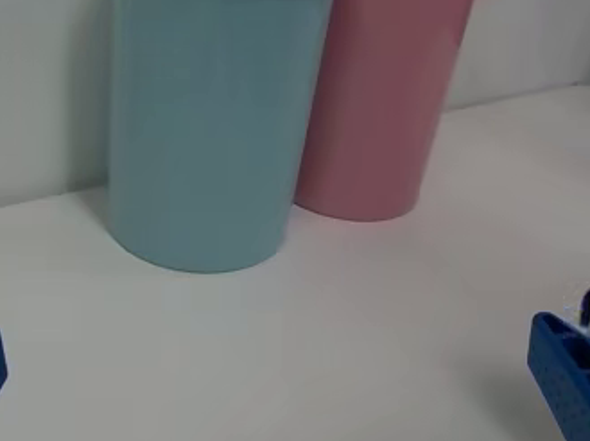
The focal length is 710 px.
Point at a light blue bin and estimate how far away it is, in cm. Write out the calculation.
Pixel: (214, 76)
Edges: (112, 94), (306, 115)
Size in the image = √((306 − 112)² + (115 − 94)²) = 195 px
True size ≈ 13.8 cm
Depth = focal length × true size / size in the image = 710 × 13.8 / 195 = 50.2 cm
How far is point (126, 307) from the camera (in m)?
0.475
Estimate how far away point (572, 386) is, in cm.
12.3
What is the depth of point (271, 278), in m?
0.530
